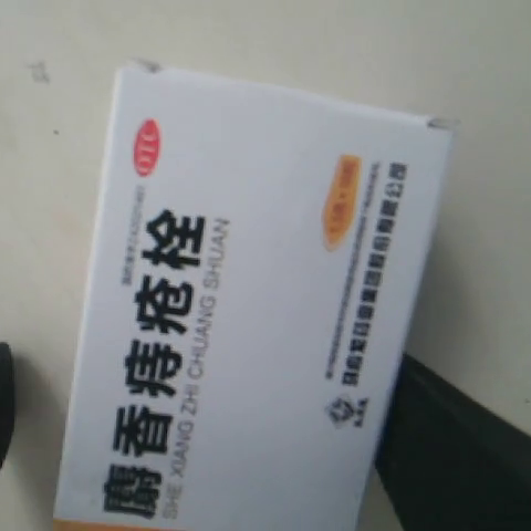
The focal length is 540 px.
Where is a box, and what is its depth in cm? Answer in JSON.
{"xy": [267, 212], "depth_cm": 9.1}
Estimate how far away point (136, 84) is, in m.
0.086
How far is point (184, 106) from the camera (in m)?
0.087
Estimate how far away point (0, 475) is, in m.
0.129
